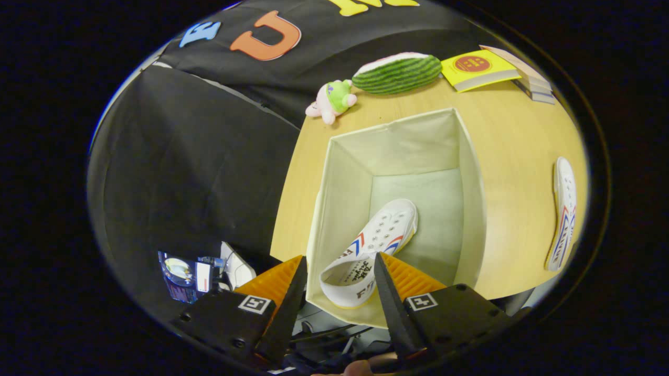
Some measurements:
farther from camera (the storage box at pixel (342,188) vs the watermelon-shaped cushion at pixel (397,73)) = watermelon-shaped cushion
the point at (311,158) vs the point at (198,254) farther = point at (198,254)
measured depth of the point at (422,225) (inches) = 11.4
depth reading for the point at (371,132) (inches) = 9.3
spatial distance the watermelon-shaped cushion at pixel (397,73) to the storage box at pixel (342,188) (inches) = 15.6
measured depth of the point at (281,165) (inches) = 40.9
depth of the point at (289,182) (inches) = 26.1
the point at (437,111) camera distance (inches) = 6.4
